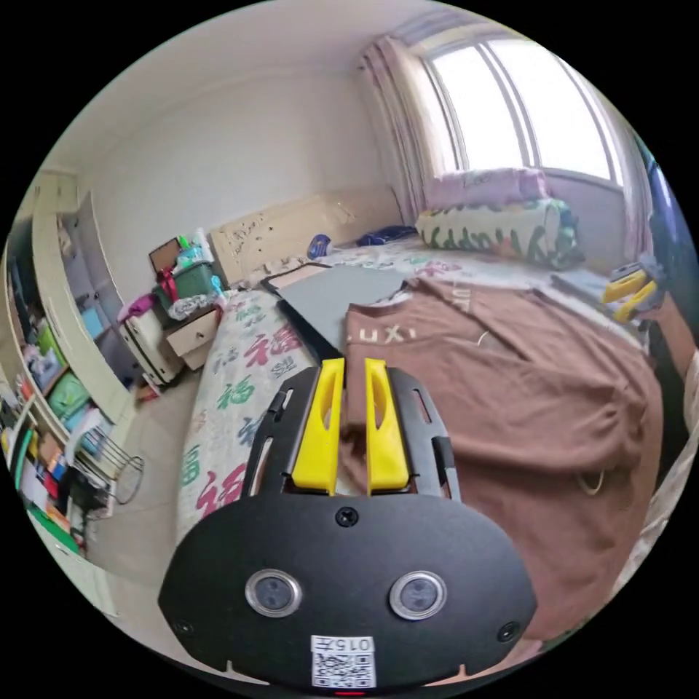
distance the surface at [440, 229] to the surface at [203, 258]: 7.8ft
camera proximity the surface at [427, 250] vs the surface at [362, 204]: The surface at [427, 250]
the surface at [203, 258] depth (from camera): 5.6ft
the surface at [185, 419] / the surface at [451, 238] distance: 8.8ft
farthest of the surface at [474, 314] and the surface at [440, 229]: The surface at [440, 229]
